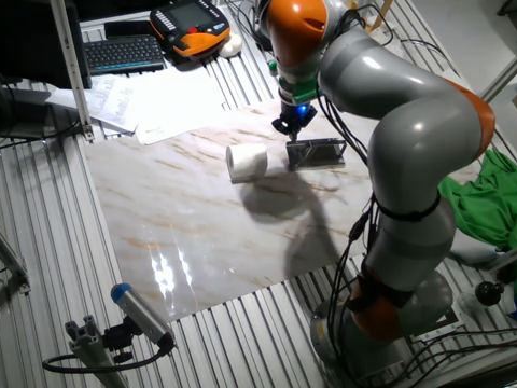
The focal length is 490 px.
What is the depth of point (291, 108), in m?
1.209
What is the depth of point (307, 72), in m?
1.095
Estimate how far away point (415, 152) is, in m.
0.743
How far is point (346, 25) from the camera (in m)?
1.006
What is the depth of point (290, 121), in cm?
126.7
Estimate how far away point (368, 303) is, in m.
0.954
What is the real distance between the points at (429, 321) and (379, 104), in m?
0.441
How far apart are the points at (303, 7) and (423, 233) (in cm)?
49.4
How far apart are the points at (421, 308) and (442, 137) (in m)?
0.382
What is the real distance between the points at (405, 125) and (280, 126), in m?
0.528
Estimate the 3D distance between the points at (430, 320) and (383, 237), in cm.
21.1
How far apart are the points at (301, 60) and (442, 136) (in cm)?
40.5
